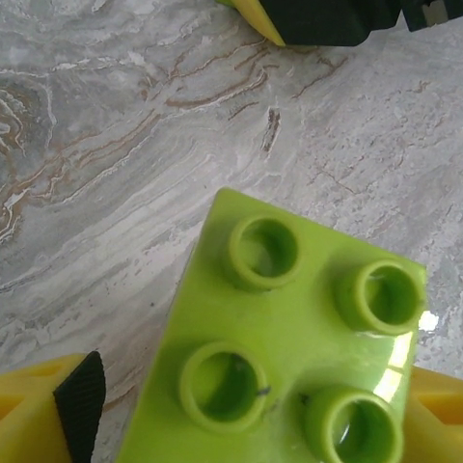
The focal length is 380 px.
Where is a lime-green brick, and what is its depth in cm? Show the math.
Pixel: (284, 359)
Edges: (167, 323), (403, 409)
Span in pixels = √((403 - 167)² + (409 - 323)²) = 251 px
Actual span ≈ 4.2 cm
Depth = focal length · actual span / span in pixels = 380 · 4.2 / 251 = 6.4 cm
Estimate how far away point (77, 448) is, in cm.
7.9
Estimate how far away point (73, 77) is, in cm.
16.9
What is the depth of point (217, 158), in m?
0.169
